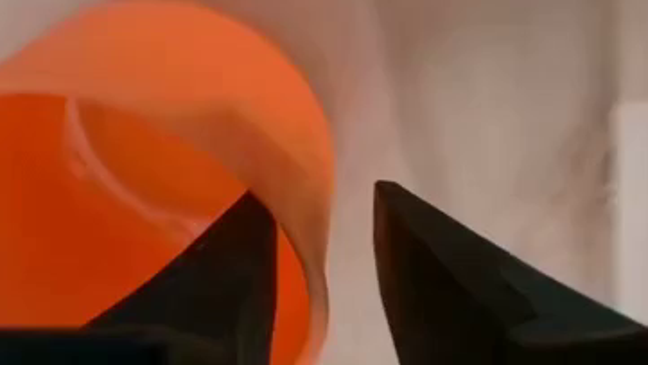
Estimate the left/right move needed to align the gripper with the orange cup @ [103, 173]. left by 56 mm
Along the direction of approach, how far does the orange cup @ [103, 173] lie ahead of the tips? 42 mm
